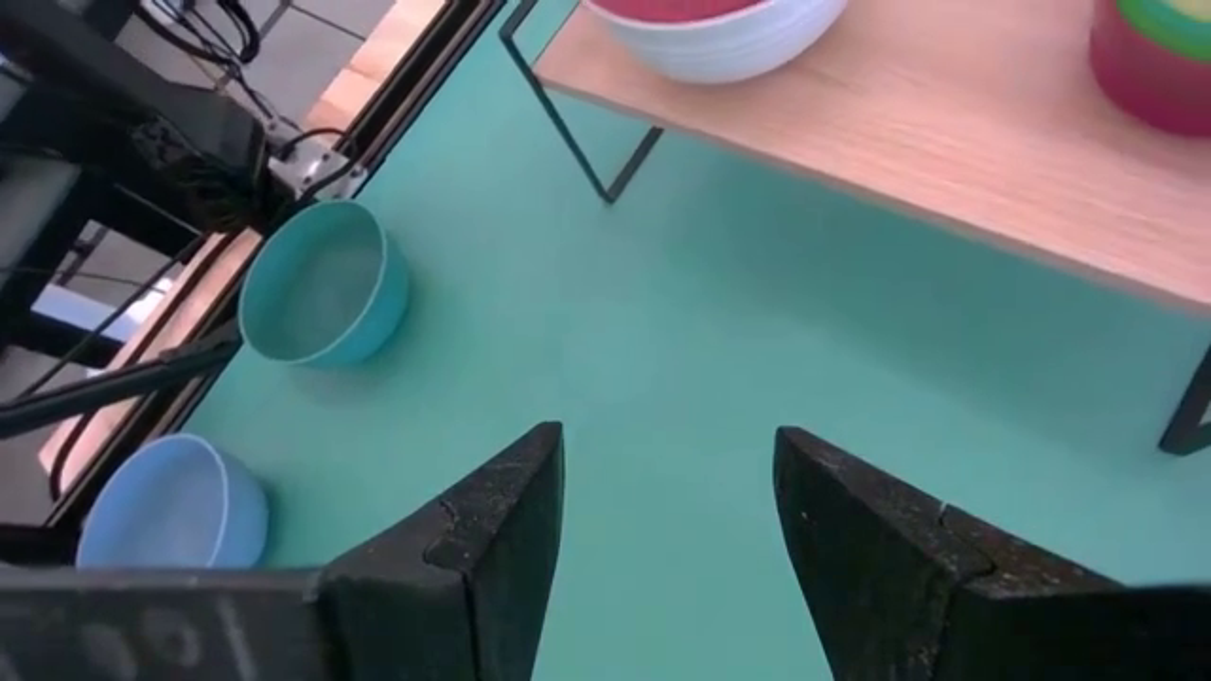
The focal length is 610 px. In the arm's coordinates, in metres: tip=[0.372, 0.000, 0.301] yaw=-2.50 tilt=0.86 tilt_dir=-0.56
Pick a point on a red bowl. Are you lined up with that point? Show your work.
Red bowl: at (1155, 82)
Where the gripper would land, going straight down: (819, 566)
Offset right in the image ≈ 0.159 m
Offset up in the image ≈ 0.162 m
Image right, in the arm's axes = (cos(yaw), sin(yaw)) = (cos(-2.50), sin(-2.50)) = (-0.801, -0.598)
Image up, in the arm's axes = (-sin(yaw), cos(yaw)) = (0.598, -0.801)
Move = offset right · image right + offset up · image up = 0.159 · (-0.801, -0.598) + 0.162 · (0.598, -0.801) = (-0.030, -0.225) m
New position = tip + move = (0.372, 0.000) + (-0.030, -0.225) = (0.342, -0.225) m
Length of the move = √((-0.030)² + (-0.225)²) = 0.227 m
Lined up (within 0.02 m)? 0.227 ≥ 0.02, so no
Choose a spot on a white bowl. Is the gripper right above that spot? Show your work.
White bowl: at (704, 65)
Where the gripper would land, going straight down: (819, 566)
Offset right in the image ≈ -0.008 m
Offset up in the image ≈ 0.210 m
Image right, in the arm's axes = (cos(yaw), sin(yaw)) = (cos(-2.50), sin(-2.50)) = (-0.801, -0.598)
Image up, in the arm's axes = (-sin(yaw), cos(yaw)) = (0.598, -0.801)
Move = offset right · image right + offset up · image up = -0.008 · (-0.801, -0.598) + 0.210 · (0.598, -0.801) = (0.132, -0.163) m
New position = tip + move = (0.372, 0.000) + (0.132, -0.163) = (0.504, -0.163) m
Length of the move = √(0.132² + (-0.163)²) = 0.210 m
Lined up (within 0.02 m)? 0.210 ≥ 0.02, so no
